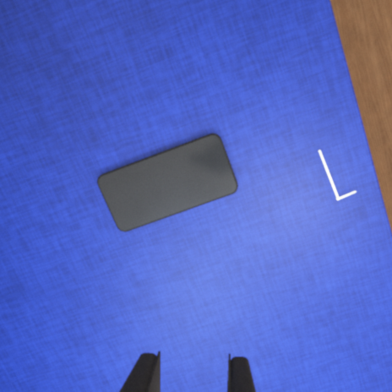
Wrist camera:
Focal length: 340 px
Operator: On the wrist camera, does the arm need to shift up or down to be pointed dead at the hex key?
Robot: up
Operator: For alignment with the hex key, is a rightward move of the end effector required?
Robot: yes
Operator: State the up/down offset of the phone from the gripper's pointing line in the tool frame. A rough figure will do.
Robot: up by 24mm
